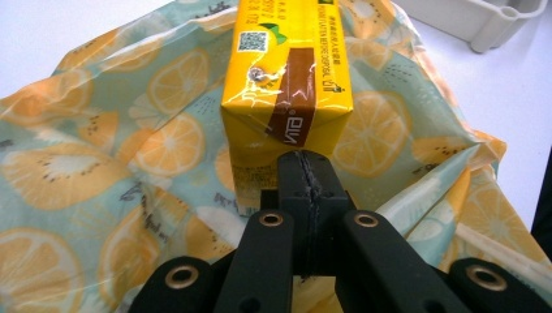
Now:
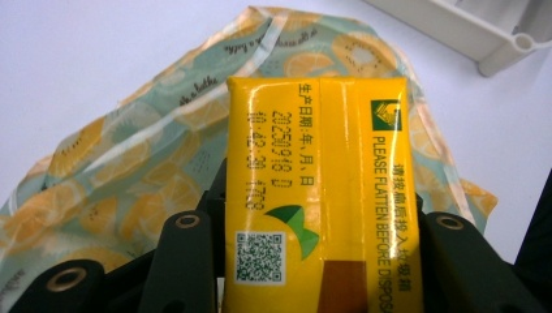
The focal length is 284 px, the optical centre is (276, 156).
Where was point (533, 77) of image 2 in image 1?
[522, 56]
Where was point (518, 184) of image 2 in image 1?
[525, 142]
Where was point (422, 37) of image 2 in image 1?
[416, 22]
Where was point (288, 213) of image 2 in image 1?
moved
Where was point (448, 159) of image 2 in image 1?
[451, 101]
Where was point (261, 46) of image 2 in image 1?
out of view
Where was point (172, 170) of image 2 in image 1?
[178, 91]
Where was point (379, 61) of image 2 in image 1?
[378, 16]
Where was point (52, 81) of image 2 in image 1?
[72, 38]
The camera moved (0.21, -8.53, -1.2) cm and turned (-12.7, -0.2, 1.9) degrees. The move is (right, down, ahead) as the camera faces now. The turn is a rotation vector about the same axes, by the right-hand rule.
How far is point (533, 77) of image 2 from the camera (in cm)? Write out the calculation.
Match in image 1: (522, 56)
Lens distortion: small
Corrected for the turn = (522, 56) rotated by (12.7, 0.2, -1.9) degrees = (548, -32)
Shift in y = -32 - 77 = -109 px
Pixels from centre = -32 - 156 = -188 px
Depth = (focal length * move down - pixels from centre * move ahead) / shift = (284 * (-8.53) - (-188) * (-1.2)) / (-109) = (-2422.52 - 225.6) / (-109) = -2648.12 / (-109) = 24.3 cm
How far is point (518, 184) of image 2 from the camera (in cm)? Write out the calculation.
Match in image 1: (525, 142)
Lens distortion: small
Corrected for the turn = (525, 142) rotated by (12.7, 0.2, -1.9) degrees = (535, 68)
Shift in y = 68 - 184 = -116 px
Pixels from centre = 68 - 156 = -88 px
Depth = (focal length * move down - pixels from centre * move ahead) / shift = (284 * (-8.53) - (-88) * (-1.2)) / (-116) = (-2422.52 - 105.6) / (-116) = -2528.12 / (-116) = 21.8 cm
